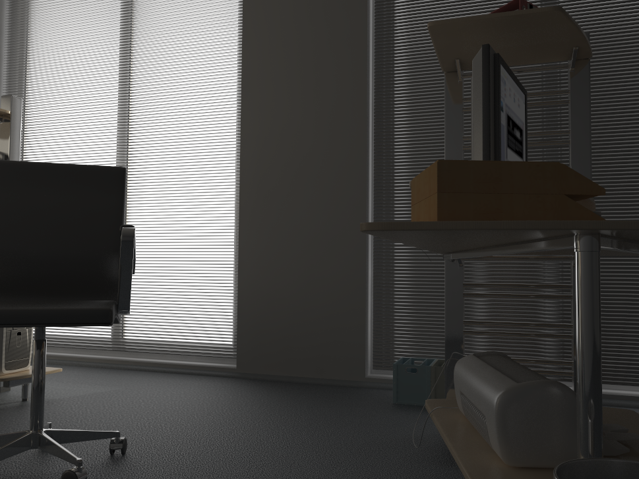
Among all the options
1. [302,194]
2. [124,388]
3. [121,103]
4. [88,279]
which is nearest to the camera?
[88,279]

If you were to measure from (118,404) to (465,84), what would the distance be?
2.48m

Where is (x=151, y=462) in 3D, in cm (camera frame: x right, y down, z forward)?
(-56, 75, 195)

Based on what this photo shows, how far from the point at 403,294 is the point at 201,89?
187cm

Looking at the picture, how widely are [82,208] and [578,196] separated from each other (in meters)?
1.74

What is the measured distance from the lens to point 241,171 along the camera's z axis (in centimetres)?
360

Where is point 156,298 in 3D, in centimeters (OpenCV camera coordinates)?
(-106, 38, 380)

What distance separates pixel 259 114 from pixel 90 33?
1.53 metres

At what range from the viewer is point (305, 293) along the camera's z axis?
135 inches

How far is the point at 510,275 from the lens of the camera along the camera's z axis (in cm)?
314

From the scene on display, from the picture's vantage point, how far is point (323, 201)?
11.2 ft

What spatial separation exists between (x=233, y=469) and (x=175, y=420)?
0.70 metres

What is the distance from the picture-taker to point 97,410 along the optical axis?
8.74 feet

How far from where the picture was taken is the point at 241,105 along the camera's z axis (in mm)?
3621

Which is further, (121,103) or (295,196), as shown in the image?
(121,103)

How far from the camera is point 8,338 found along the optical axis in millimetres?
2756

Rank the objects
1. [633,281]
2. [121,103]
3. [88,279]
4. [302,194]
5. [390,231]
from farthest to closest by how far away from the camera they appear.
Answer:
[121,103] > [302,194] > [633,281] > [88,279] > [390,231]

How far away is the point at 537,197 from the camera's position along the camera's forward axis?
1.06m

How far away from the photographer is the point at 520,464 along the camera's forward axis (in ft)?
3.57

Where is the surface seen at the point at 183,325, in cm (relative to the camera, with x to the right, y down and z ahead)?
(-87, 55, 374)

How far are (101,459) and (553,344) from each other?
2.25m

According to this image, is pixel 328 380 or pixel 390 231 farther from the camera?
pixel 328 380

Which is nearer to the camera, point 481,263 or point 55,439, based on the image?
point 55,439
